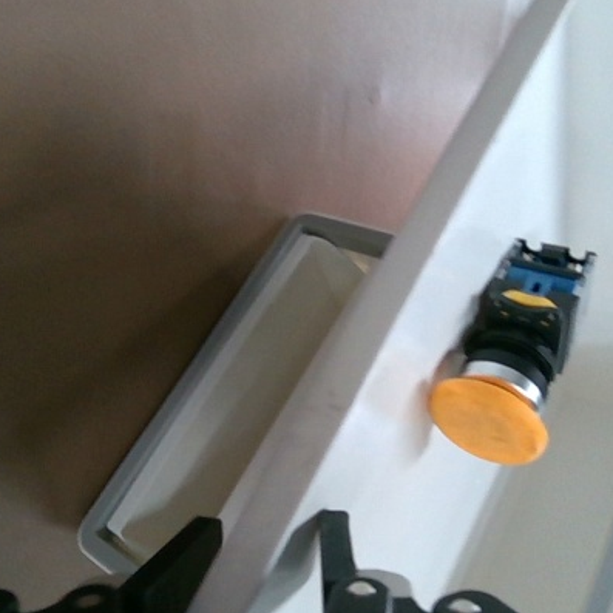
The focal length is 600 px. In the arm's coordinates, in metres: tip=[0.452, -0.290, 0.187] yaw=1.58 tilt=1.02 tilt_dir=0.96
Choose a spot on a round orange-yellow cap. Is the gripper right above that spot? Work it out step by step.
Round orange-yellow cap: pixel (480, 416)
Spot straight below the gripper: (235, 525)
Gap right in the image ≈ 0.086 m
Gap up in the image ≈ -0.004 m
Image right, in the arm's axes = (cos(yaw), sin(yaw)) = (cos(1.58), sin(1.58)) = (-0.009, 1.000)
Image up, in the arm's axes = (-sin(yaw), cos(yaw)) = (-1.000, -0.009)
Move = gap right × image right + gap up × image up = 0.086 × (-0.009, 1.000) + (-0.004) × (-1.000, -0.009) = (0.003, 0.086) m
Target = tip + move = (0.452, -0.290) + (0.003, 0.086) = (0.455, -0.204) m
Distance to move = √(0.003² + 0.086²) = 0.086 m
Lined up (within 0.02 m)? 0.086 ≥ 0.02, so no
